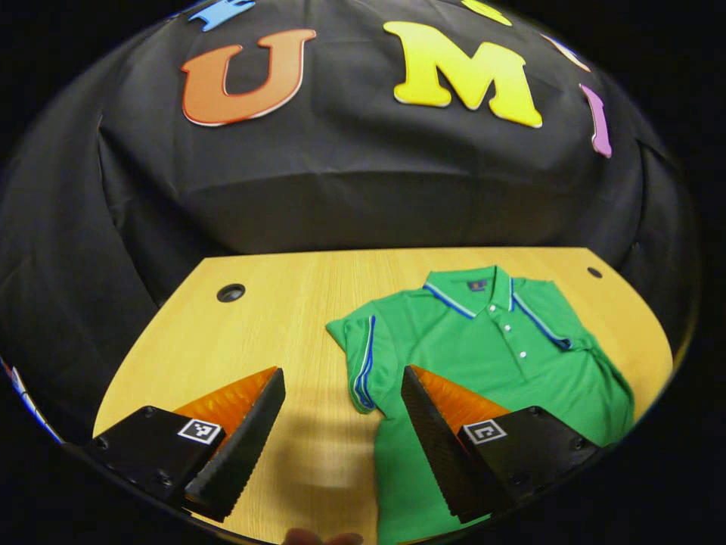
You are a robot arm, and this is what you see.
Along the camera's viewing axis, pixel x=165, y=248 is 0.44 meters out.
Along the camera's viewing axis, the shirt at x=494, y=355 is 0.24 meters out.
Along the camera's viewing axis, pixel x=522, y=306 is 0.31 meters out.
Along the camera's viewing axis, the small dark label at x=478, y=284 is 0.38 meters out.
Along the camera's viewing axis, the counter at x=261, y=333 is 0.29 meters out.
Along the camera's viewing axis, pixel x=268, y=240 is 0.47 meters out.
